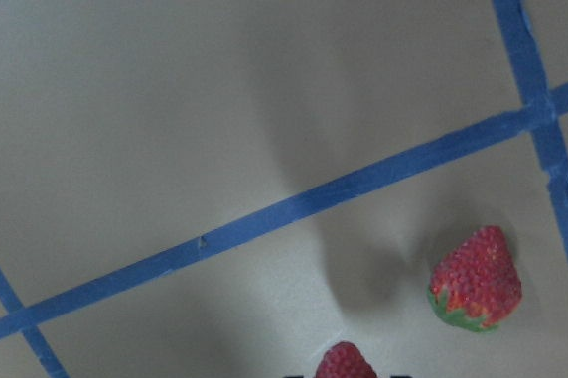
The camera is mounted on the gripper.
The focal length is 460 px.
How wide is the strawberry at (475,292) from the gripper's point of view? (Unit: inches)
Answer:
1.3 inches
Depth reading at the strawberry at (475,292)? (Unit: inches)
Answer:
6.2 inches
